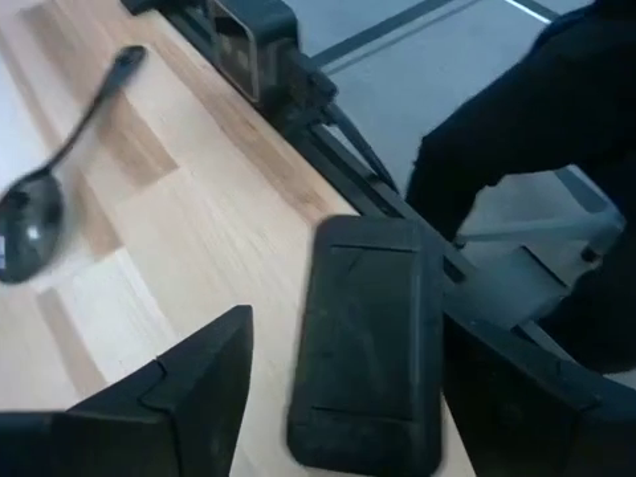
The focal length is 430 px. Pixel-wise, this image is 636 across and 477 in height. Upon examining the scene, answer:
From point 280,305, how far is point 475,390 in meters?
0.109

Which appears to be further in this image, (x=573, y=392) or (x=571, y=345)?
(x=571, y=345)

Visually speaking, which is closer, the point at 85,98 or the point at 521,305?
the point at 521,305

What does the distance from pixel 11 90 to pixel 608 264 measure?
63.6 centimetres

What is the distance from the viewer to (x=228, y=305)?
18.2 cm

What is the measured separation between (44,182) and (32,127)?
65mm

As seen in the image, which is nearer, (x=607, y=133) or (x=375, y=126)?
(x=607, y=133)

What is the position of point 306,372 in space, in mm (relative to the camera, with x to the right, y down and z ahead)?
(-2, 26, 83)

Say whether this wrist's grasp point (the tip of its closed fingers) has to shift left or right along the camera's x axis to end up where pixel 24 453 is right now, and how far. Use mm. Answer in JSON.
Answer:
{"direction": "left", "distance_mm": 31}

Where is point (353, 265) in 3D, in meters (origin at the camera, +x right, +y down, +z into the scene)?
(0.008, 0.006, 0.095)

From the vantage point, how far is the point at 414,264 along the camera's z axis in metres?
0.094

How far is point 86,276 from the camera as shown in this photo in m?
0.192

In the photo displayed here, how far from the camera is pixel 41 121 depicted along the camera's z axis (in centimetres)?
24.7

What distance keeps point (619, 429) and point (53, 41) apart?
0.357 metres

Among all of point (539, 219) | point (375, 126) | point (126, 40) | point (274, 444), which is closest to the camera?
point (274, 444)

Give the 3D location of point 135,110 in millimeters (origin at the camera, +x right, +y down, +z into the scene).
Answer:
(-106, -75, 248)

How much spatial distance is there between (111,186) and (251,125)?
0.263 feet

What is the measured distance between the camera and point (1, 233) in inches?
7.55

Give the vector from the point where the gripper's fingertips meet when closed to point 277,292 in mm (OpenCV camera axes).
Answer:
(-25, 3, 75)

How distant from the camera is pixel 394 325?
8.7 cm

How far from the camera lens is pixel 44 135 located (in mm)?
241

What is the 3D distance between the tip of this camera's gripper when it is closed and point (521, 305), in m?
0.093

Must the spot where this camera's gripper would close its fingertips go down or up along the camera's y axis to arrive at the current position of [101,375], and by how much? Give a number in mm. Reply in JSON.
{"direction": "down", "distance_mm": 35}

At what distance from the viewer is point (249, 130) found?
23.5 centimetres

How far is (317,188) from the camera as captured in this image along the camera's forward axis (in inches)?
8.37

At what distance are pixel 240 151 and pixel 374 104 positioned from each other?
4.118 ft

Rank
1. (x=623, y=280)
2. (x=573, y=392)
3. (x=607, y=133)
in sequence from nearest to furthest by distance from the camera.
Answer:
(x=573, y=392)
(x=623, y=280)
(x=607, y=133)
